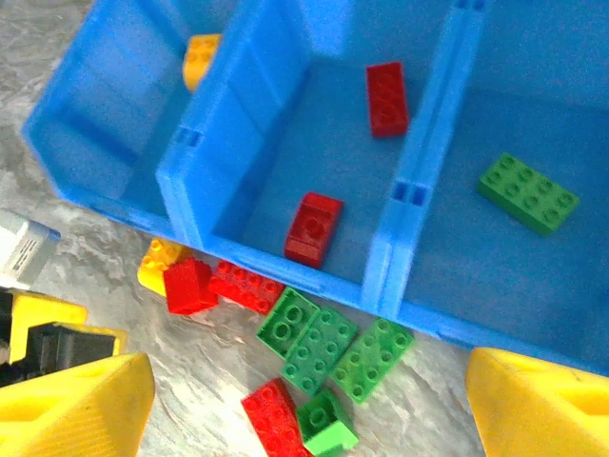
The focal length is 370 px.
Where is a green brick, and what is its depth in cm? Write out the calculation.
Location: (527, 195)
Opposite edges: (489, 169), (564, 219)
Size in the image = sqrt((564 - 489)^2 + (219 - 169)^2) = 90 px
True size ≈ 6.4 cm
Distance from the camera = focal length * true size / size in the image = 370 * 6.4 / 90 = 26.3 cm
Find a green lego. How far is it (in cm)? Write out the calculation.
Location: (330, 333)
Opposite edges: (295, 384), (342, 316)
Size in the image = sqrt((342 - 295)^2 + (384 - 316)^2) = 83 px
True size ≈ 6.2 cm
Distance from the camera = focal length * true size / size in the image = 370 * 6.2 / 83 = 27.6 cm
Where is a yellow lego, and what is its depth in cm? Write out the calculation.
Location: (202, 45)
Opposite edges: (186, 87), (207, 35)
Size in the image = sqrt((207 - 186)^2 + (87 - 35)^2) = 56 px
True size ≈ 5.6 cm
Distance from the camera = focal length * true size / size in the image = 370 * 5.6 / 56 = 37.0 cm
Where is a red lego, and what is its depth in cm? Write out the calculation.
Location: (390, 118)
Opposite edges: (382, 64), (391, 135)
Size in the image = sqrt((391 - 382)^2 + (135 - 64)^2) = 72 px
True size ≈ 6.7 cm
Distance from the camera = focal length * true size / size in the image = 370 * 6.7 / 72 = 34.4 cm
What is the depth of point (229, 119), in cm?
27.3
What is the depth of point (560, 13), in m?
0.250
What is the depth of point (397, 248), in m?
0.206
